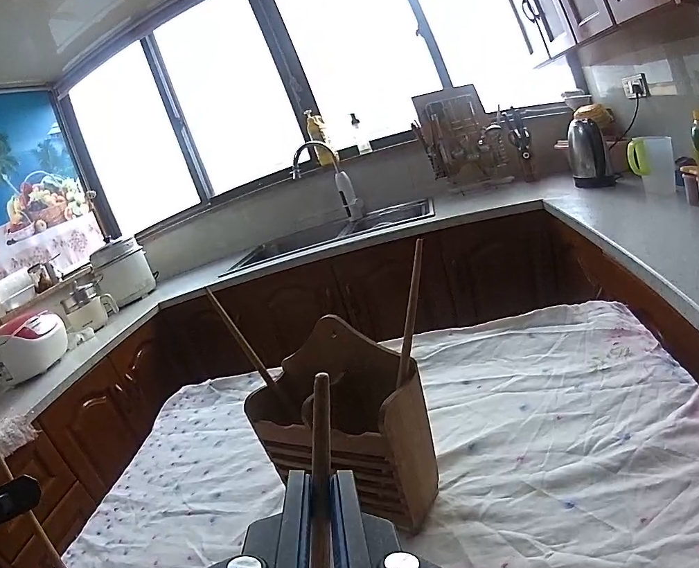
(1) What's the depth of the wooden utensil holder @ (348, 445) in this frame?
Solution: Around 31.2 cm.
(2) Is the surface at (444, 28) less than 77 cm out from the lens? (yes/no)
Solution: no
(3) Is the surface at (490, 102) nearer to the camera than the surface at (3, 419), or the other way round?
Solution: The surface at (3, 419), by the look of it.
(4) Find the depth of the surface at (649, 471).
Solution: It's 28.5 cm away.
(5) 210 cm — is the surface at (663, 204) closer than that to the camera? (yes/no)
Solution: yes
(6) distance from camera to the surface at (377, 458)?
Solution: 30.6 cm.
(7) I'd like to know the distance between the surface at (490, 102) and the surface at (319, 343).
Solution: I'd say 176.7 cm.
